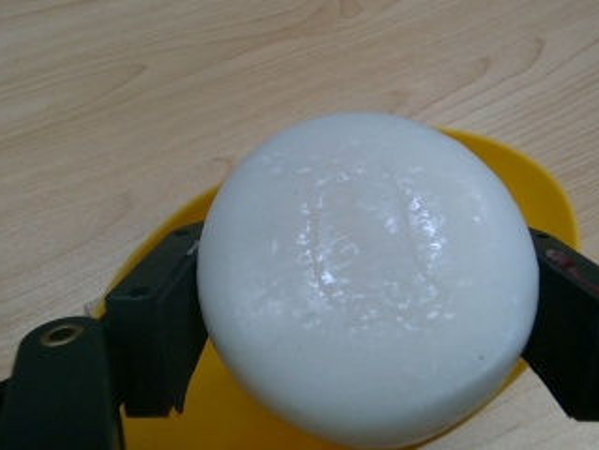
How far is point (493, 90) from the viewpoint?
0.187 metres

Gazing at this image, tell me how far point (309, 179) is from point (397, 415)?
39 mm

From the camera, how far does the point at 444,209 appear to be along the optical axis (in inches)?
2.57

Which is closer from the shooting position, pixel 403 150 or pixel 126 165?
pixel 403 150

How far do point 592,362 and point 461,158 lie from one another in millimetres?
40

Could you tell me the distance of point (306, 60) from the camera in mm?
191

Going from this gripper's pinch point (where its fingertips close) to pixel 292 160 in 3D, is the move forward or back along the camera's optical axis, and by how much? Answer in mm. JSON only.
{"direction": "back", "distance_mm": 41}

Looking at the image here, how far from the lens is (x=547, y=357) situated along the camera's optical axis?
0.075 metres

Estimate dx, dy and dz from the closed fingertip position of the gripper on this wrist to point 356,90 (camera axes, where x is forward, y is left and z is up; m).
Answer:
(0.072, -0.012, 0.069)

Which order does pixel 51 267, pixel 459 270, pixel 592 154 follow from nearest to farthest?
pixel 459 270, pixel 51 267, pixel 592 154

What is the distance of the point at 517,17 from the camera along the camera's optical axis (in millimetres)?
205

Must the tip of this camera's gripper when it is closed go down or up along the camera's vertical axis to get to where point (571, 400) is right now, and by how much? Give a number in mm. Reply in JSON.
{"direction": "down", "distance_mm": 23}

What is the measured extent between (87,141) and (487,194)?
0.536 ft

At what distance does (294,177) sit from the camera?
0.228 feet

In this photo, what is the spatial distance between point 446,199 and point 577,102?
0.170 m

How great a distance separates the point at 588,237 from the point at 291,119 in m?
0.134

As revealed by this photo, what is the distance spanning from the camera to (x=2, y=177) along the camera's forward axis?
16.7 centimetres

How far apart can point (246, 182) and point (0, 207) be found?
0.139 m

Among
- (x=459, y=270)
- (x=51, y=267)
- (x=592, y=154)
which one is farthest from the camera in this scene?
(x=592, y=154)

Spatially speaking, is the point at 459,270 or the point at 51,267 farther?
the point at 51,267

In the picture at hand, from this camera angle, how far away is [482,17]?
204 mm

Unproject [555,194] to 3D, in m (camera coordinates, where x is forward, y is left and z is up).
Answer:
(0.106, -0.069, 0.008)

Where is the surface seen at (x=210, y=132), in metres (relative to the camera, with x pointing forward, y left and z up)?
(0.176, 0.038, 0.040)

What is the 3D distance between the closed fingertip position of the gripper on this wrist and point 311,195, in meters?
0.049

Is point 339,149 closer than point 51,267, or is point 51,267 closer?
point 339,149

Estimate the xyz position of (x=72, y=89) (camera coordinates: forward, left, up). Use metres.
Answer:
(0.183, 0.101, 0.060)

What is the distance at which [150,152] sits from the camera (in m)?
0.172
